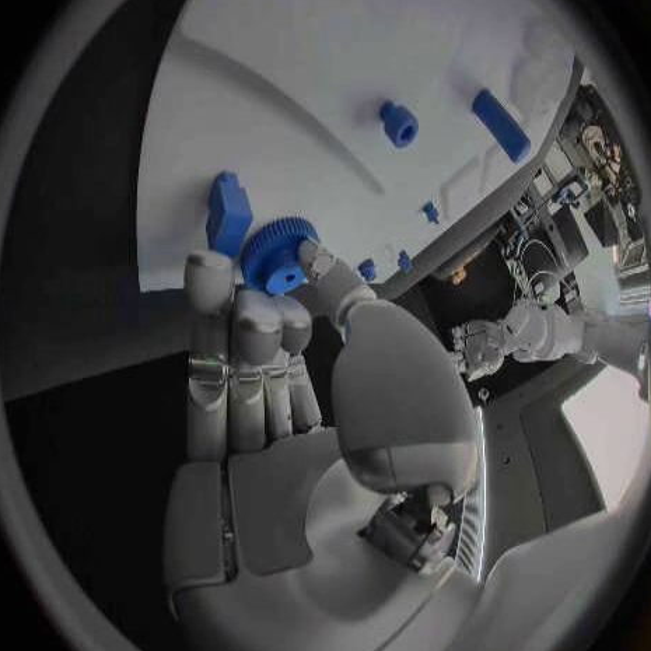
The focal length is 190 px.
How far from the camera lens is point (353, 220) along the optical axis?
0.150m

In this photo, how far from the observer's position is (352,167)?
100 millimetres

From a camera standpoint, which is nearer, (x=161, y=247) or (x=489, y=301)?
(x=161, y=247)

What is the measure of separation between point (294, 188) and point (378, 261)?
7.39 inches

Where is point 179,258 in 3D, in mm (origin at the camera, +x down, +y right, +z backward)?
(-33, -88, -92)

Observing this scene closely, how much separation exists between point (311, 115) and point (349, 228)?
98 mm

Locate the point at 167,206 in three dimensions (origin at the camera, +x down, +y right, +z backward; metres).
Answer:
(-0.045, -0.075, -0.064)

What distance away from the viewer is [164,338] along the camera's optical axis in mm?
148

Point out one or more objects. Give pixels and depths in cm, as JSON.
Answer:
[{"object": "small blue block", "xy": [227, 212], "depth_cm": 5.9}, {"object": "blue gear", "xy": [279, 256], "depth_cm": 11.9}]

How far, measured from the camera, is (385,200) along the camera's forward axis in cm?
14.3

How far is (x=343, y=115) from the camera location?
68 mm

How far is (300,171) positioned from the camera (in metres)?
0.089

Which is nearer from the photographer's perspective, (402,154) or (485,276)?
(402,154)

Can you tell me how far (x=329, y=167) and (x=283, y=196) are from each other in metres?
0.030

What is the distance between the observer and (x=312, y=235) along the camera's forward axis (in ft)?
0.404

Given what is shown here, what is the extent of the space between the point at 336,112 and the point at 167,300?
151 mm

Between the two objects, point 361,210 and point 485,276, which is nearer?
point 361,210

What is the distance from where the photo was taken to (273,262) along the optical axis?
0.120 metres
